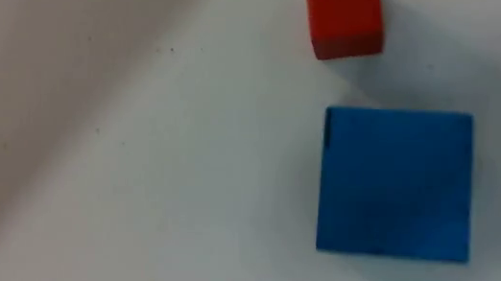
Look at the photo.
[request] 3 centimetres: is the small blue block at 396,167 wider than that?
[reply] Yes.
